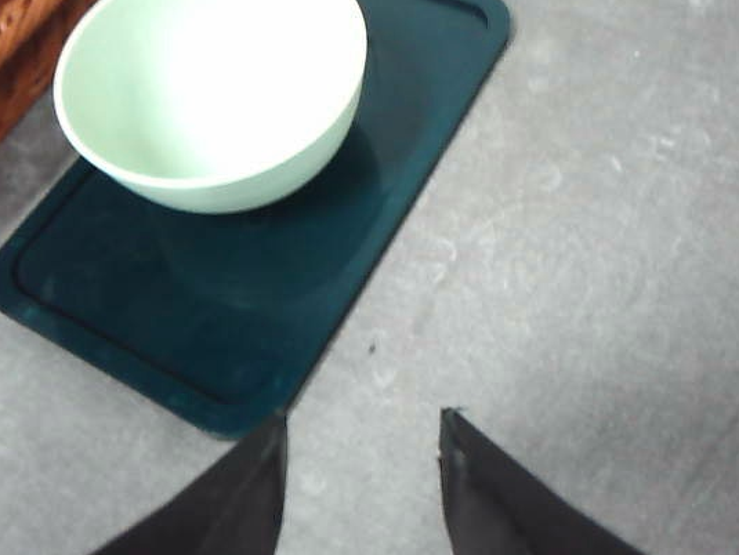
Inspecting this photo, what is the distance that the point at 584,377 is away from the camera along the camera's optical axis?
0.837 ft

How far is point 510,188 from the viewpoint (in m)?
0.296

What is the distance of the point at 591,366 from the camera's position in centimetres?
25.7

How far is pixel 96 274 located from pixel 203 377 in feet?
0.253

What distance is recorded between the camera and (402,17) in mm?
345

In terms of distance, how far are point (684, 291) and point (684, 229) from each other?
3.0 cm

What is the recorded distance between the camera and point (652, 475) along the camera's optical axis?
237 mm

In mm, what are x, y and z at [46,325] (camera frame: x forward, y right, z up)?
(276, -143, -21)

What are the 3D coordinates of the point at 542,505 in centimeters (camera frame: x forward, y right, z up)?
(8.7, 2.4, -3.2)

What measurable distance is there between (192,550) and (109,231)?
0.833 ft

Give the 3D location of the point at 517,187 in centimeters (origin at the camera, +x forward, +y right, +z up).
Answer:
(29.6, 7.0, 4.3)

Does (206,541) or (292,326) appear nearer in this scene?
(206,541)

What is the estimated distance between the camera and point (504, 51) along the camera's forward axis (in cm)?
33.2

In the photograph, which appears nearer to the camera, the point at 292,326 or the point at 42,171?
the point at 292,326

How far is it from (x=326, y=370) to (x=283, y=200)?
8.8cm

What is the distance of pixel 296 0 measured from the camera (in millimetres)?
295

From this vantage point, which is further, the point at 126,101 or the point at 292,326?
the point at 126,101

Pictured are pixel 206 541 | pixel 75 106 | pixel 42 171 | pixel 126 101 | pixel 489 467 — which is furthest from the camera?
pixel 42 171

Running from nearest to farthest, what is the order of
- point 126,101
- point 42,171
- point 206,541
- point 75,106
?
point 206,541
point 75,106
point 126,101
point 42,171

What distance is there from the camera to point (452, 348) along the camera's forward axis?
26.5 centimetres

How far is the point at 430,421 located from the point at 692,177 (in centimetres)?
16.6

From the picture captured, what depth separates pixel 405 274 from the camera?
0.924 ft

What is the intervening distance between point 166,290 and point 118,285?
24 mm
